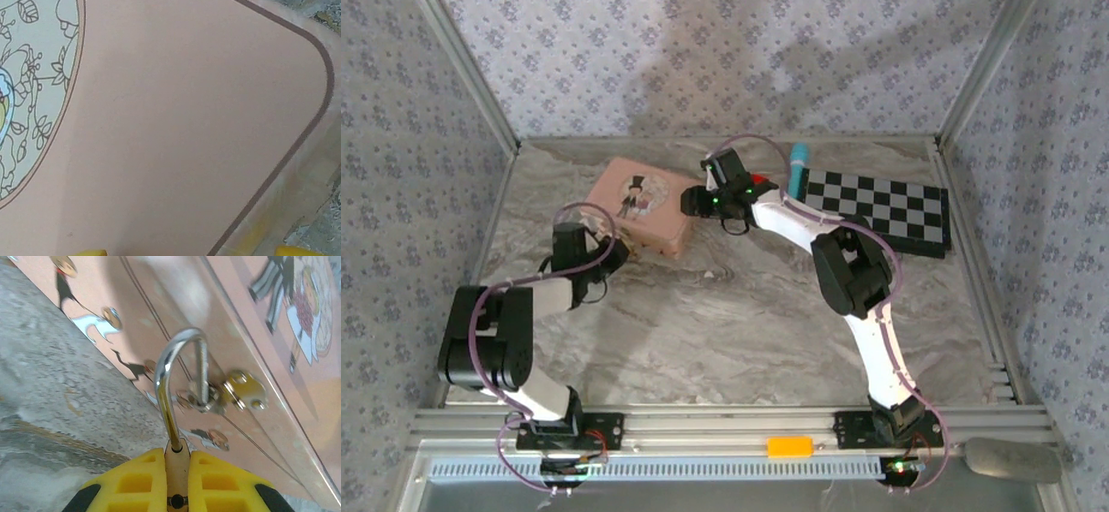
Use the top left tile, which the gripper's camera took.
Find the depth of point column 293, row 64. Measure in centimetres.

It's 7.7 centimetres away.

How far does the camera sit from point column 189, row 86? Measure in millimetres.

The depth is 90 millimetres.

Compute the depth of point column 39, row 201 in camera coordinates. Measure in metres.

The camera is 0.113 metres from point column 39, row 201.

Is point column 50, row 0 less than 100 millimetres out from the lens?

no

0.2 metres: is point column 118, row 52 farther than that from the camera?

no

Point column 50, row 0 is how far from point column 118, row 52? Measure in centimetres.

It's about 4.5 centimetres.

